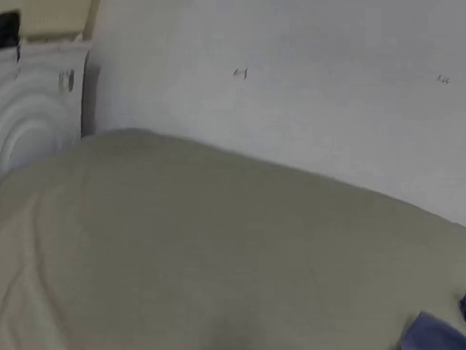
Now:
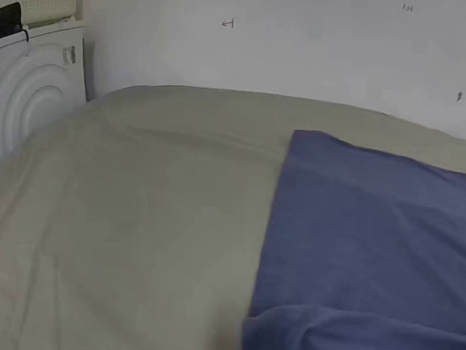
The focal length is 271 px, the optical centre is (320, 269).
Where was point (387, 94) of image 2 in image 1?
[407, 178]
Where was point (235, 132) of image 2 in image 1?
[215, 245]
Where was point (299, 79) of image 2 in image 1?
[312, 150]
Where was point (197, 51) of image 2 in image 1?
[204, 100]
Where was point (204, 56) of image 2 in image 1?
[210, 106]
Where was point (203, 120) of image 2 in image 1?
[182, 213]
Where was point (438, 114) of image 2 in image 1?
[458, 203]
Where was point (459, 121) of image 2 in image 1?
out of view
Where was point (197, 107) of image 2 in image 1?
[184, 182]
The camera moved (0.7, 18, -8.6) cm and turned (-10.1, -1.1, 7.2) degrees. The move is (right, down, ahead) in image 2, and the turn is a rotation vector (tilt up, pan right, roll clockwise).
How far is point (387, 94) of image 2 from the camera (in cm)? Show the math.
Match in image 1: (407, 178)
Lens distortion: too large to triangulate
Depth ~ 92.5 cm
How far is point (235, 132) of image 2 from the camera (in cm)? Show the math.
Match in image 1: (215, 245)
Lens distortion: too large to triangulate
Depth ~ 46.2 cm
